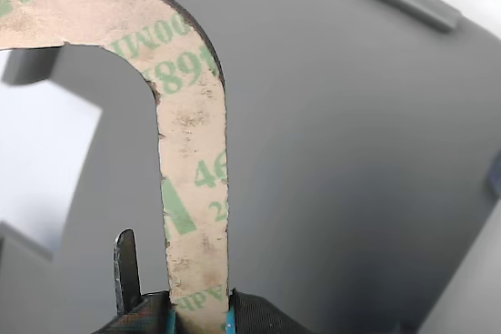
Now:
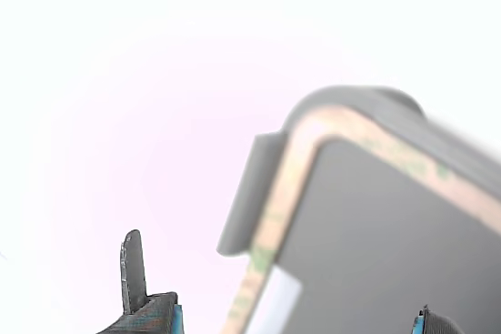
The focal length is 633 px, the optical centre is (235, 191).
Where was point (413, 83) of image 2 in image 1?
out of view
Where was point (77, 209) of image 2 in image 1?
out of view
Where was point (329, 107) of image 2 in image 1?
out of view
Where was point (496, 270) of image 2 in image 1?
[349, 89]
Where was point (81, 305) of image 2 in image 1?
out of view
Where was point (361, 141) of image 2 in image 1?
out of view
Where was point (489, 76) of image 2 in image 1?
out of view
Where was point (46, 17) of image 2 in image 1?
out of view
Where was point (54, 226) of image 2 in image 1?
out of view
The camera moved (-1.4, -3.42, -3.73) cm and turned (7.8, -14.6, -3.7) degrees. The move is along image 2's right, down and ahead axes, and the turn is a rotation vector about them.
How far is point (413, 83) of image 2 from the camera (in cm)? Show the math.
In image 1: out of view, so can't triangulate
Estimated depth ≈ 27.6 cm
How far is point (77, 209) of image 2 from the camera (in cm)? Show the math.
In image 1: out of view, so can't triangulate
Estimated depth ≈ 40.1 cm
